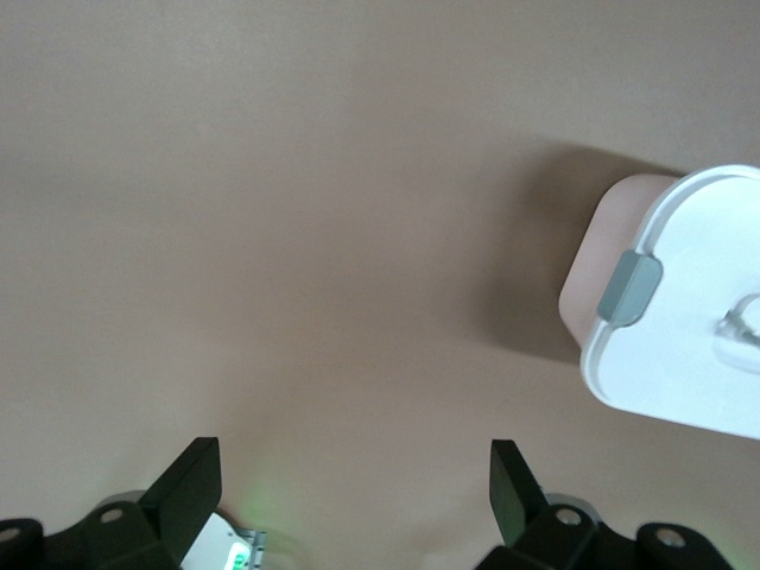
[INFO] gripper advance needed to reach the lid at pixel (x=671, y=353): 25.2 cm.
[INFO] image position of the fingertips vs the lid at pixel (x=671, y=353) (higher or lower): Lower.
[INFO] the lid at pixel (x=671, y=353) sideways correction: Right: 27.2 cm.
